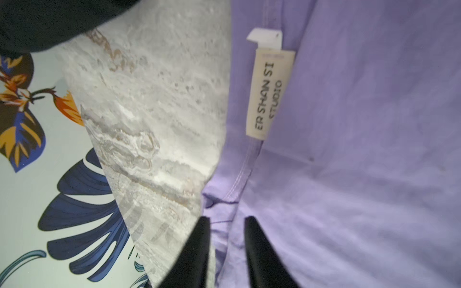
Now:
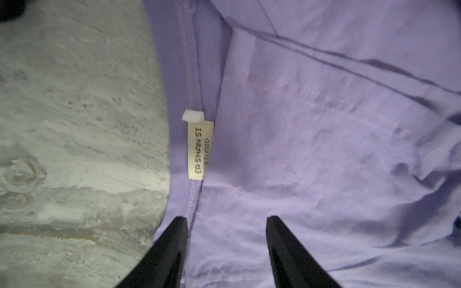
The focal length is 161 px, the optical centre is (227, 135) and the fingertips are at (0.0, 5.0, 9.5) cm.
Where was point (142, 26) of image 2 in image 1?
out of view
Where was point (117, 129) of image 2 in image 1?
[213, 113]
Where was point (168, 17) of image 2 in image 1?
out of view
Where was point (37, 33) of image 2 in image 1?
[153, 16]
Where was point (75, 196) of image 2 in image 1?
[177, 169]
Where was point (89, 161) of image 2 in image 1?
[188, 142]
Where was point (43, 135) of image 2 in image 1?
[157, 114]
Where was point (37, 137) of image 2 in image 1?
[154, 116]
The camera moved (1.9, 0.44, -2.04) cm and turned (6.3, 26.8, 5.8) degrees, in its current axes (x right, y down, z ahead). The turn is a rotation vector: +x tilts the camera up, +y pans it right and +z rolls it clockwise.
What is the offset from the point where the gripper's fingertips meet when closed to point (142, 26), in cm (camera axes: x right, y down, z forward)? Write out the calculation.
In image 1: out of view, so can't triangulate
Depth ≈ 8.7 cm
Right of the camera ≈ -4.6 cm
Down from the camera ≈ -5.5 cm
Offset = (right, down, depth) − fingertips = (-4.6, -5.5, 8.7) − (0.0, 5.0, 9.5) = (-4.6, -10.5, -0.8) cm
Would the fingertips close on that exact spot? no
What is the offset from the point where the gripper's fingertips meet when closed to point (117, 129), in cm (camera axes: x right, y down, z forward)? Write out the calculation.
In image 1: (213, 113)
Lens distortion: small
Corrected for the turn = (213, 113) rotated by (-6.3, -26.8, -5.8) degrees = (126, 135)
Shift in x = 126 − 117 = 9 px, too small to triangulate
Depth ≈ 10.5 cm
Right of the camera = (x − centre x) × depth / focal length = (117 − 227) × 10.5 / 161 = -7.2 cm
Down from the camera = (y − centre y) × depth / focal length = (129 − 135) × 10.5 / 161 = -0.4 cm
Offset = (right, down, depth) − fingertips = (-7.2, -0.4, 10.5) − (0.0, 5.0, 9.5) = (-7.2, -5.4, 1.0) cm
Would the fingertips close on that exact spot? no
